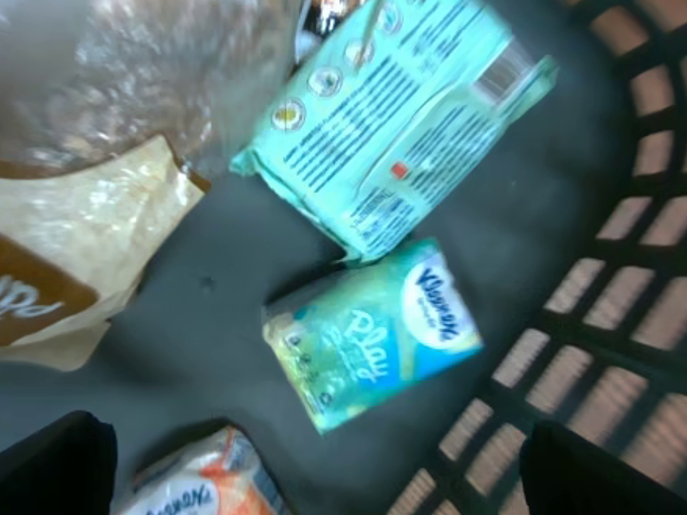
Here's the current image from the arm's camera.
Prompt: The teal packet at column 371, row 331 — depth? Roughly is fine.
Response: It's roughly 7 in from the lens.

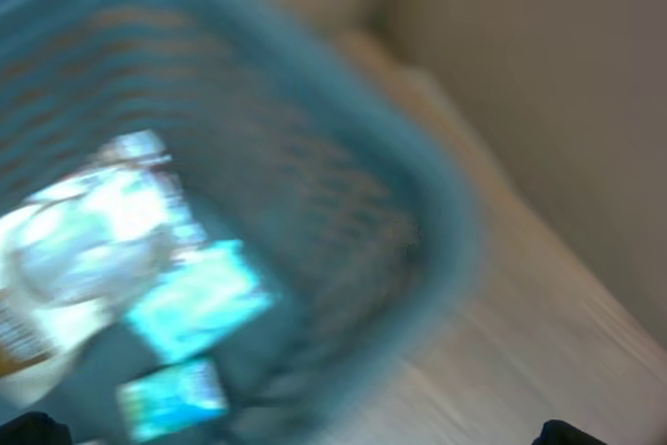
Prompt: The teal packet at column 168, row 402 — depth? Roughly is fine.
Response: It's roughly 16 in from the lens.

